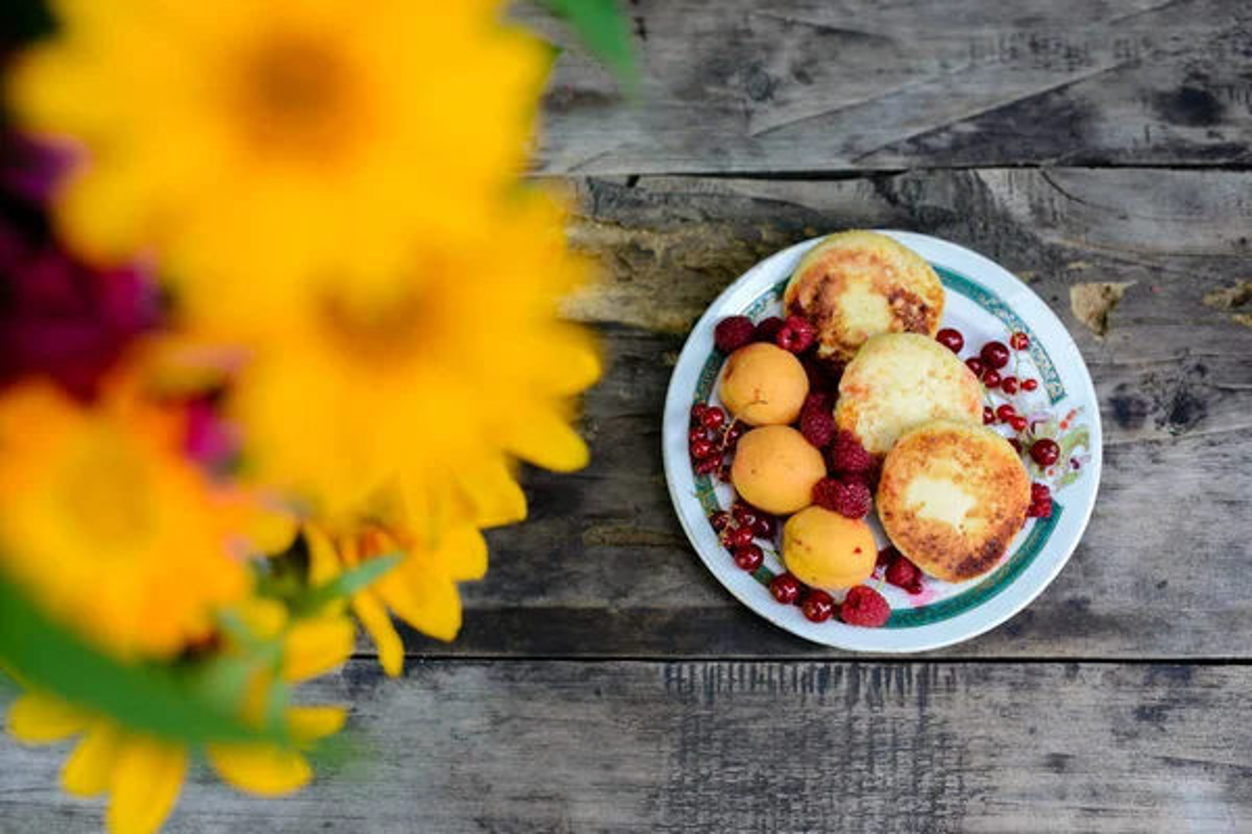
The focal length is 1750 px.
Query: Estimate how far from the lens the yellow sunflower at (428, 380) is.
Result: 17.7in
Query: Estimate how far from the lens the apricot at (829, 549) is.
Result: 32.7in
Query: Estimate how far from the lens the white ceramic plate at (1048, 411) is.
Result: 34.7in
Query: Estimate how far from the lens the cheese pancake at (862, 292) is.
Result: 33.8in
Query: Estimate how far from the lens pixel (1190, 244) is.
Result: 36.5in
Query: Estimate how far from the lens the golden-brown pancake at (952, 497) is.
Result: 32.8in
